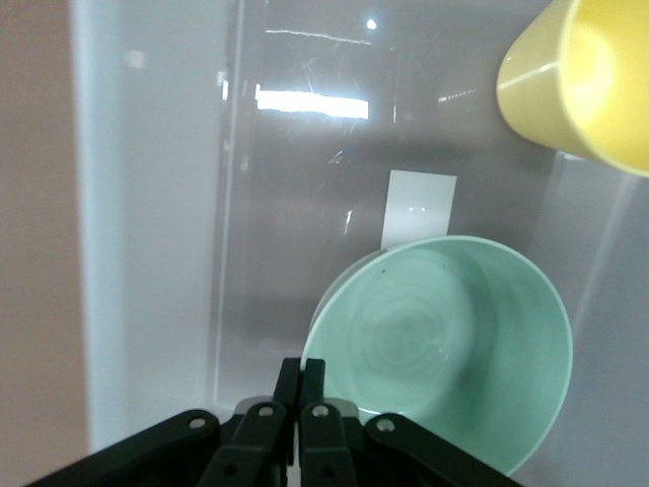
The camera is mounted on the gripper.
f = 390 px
What's the 3D distance the bowl at column 447, row 334 to point column 76, row 197?
A) 0.113 meters B) 0.224 meters
B)
Is the bowl at column 447, row 334 nearer the camera than point column 100, row 372, or is it the reverse?
A) point column 100, row 372 B) the bowl at column 447, row 334
B)
depth of point column 286, row 273
A) 0.488 meters B) 0.229 meters
B)
From this vantage point, how far off is the white label at column 420, row 207?
A) 0.382 meters B) 0.121 meters C) 0.068 meters D) 0.216 meters
D)
Of the cup at column 588, row 80 and point column 68, row 185, which lies nearer to the camera?
A) the cup at column 588, row 80 B) point column 68, row 185
A)
How far does the white label at column 420, row 207 sit from the cup at column 588, row 80?
A) 0.348 meters B) 0.187 meters C) 0.100 meters
C)
